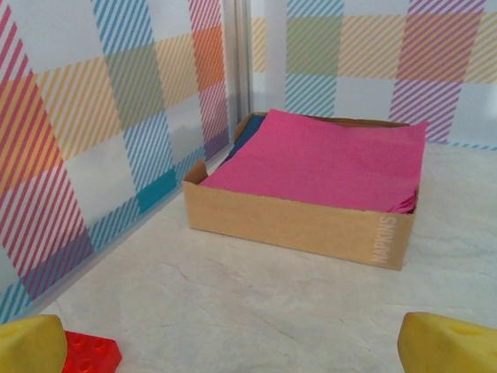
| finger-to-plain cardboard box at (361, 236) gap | 0.227 m |
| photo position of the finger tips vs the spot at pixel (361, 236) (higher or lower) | lower |
